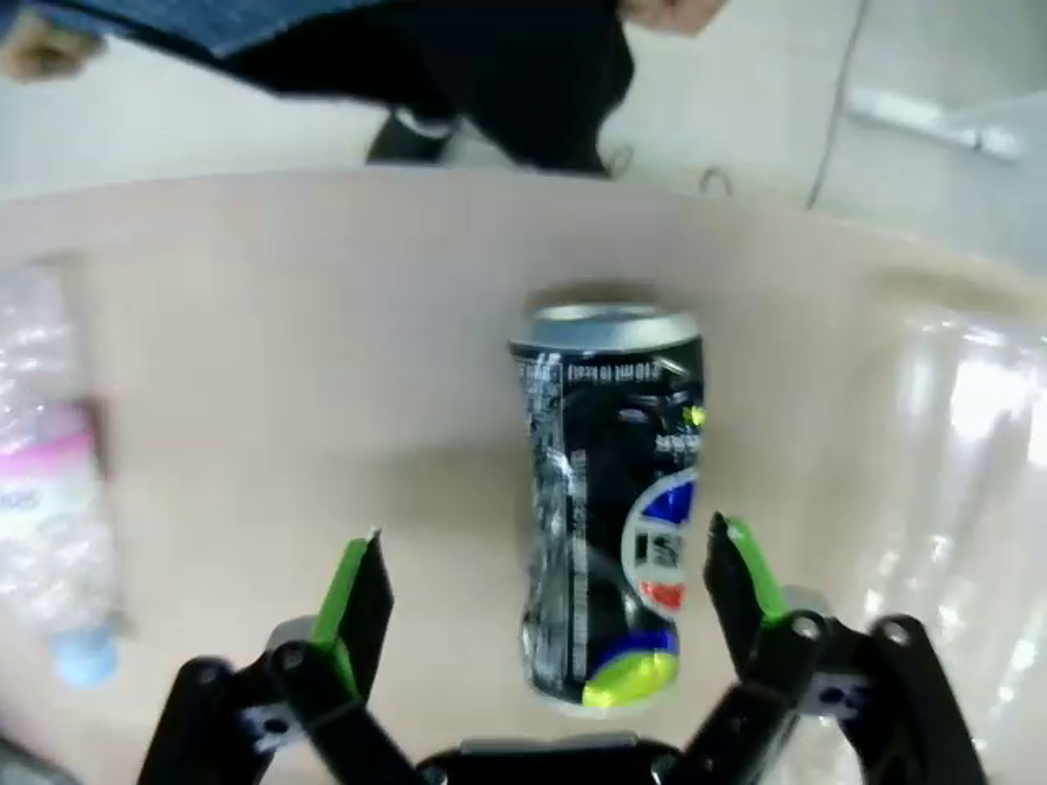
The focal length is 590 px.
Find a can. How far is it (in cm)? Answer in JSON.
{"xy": [612, 380], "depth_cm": 12.8}
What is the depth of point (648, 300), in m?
0.150
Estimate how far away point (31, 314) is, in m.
0.144
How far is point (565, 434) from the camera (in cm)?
13.2
